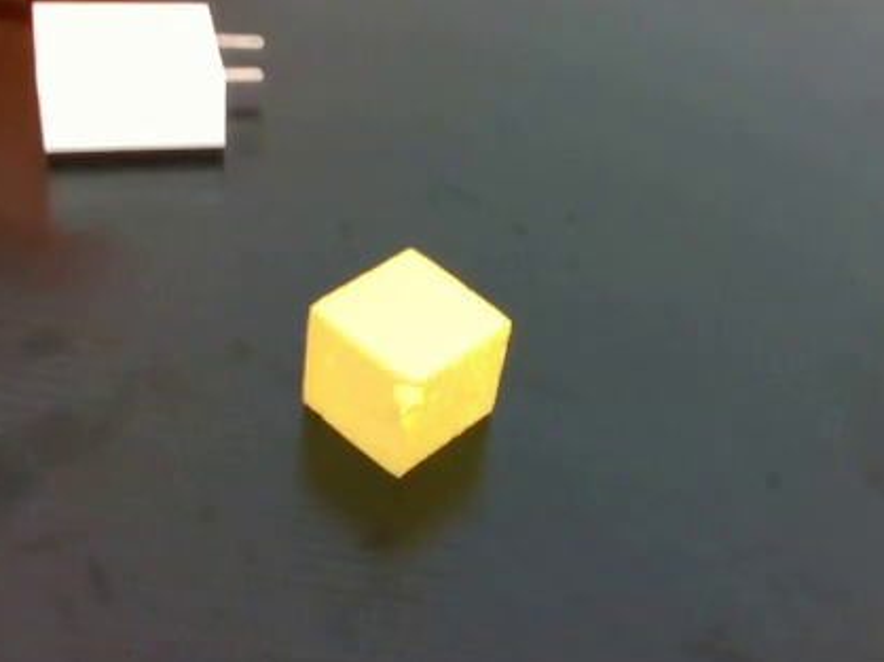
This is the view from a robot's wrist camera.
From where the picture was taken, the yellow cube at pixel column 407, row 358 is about 31 centimetres away.
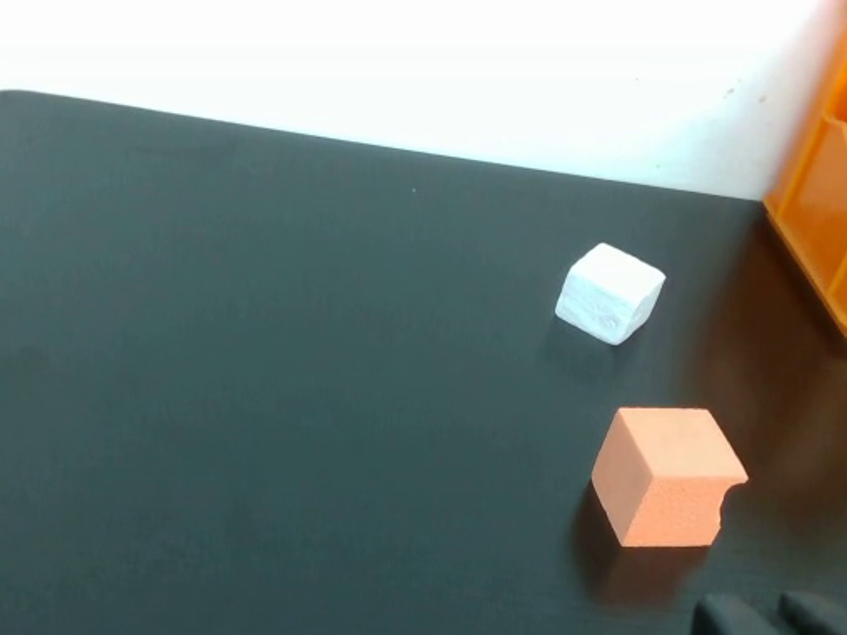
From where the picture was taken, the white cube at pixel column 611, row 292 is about 46 centimetres away.
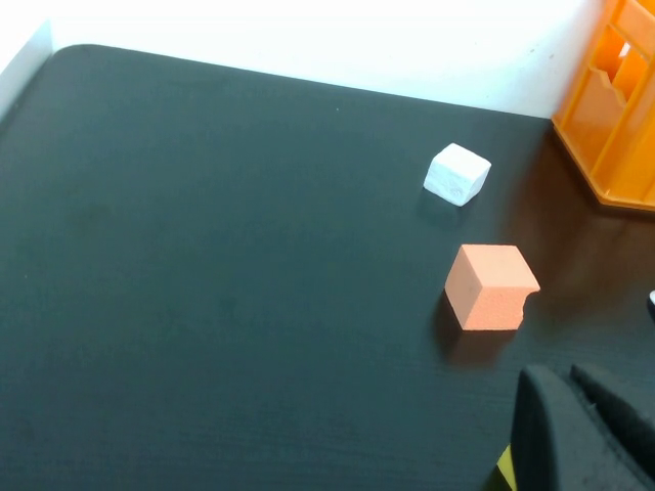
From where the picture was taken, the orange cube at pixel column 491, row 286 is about 35 centimetres away.
